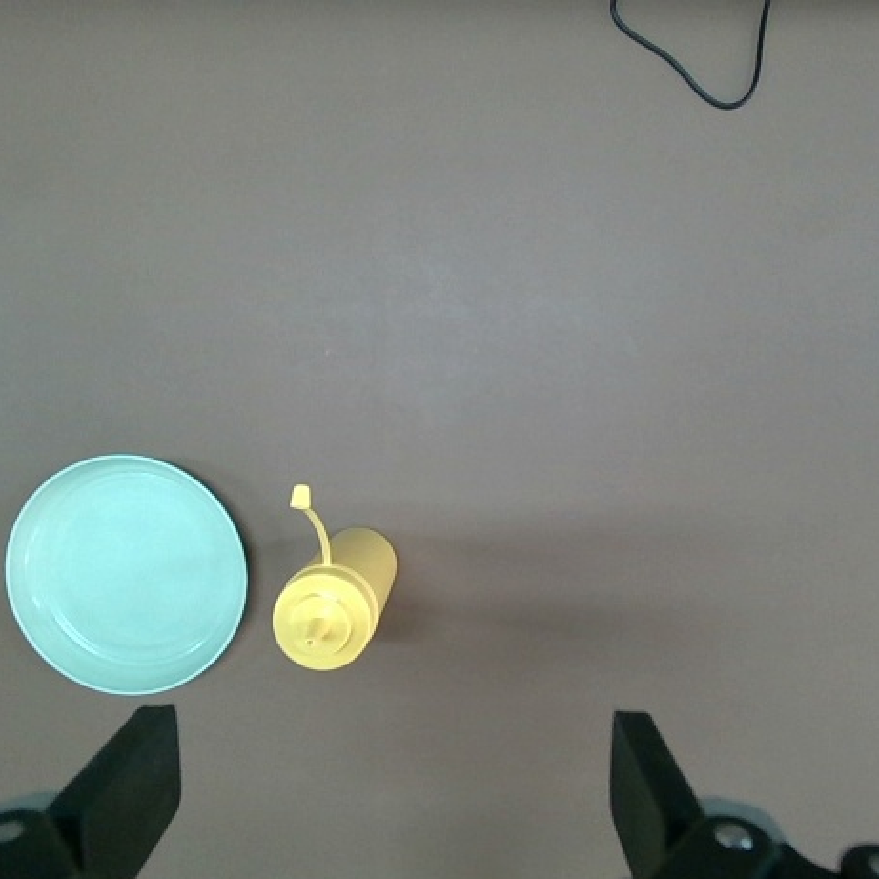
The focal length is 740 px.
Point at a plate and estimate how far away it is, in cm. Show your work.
Pixel: (126, 563)
Endpoints: (39, 488), (213, 662)
Size in the image = √((213 − 39)² + (662 − 488)²) = 246 px
Real size ≈ 19.8 cm
Distance from the camera = focal length × real size / size in the image = 740 × 19.8 / 246 = 59.6 cm
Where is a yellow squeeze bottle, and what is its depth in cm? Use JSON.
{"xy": [328, 609], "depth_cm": 44.4}
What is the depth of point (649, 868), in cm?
11.7
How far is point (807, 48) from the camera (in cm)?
57.6
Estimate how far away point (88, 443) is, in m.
0.610
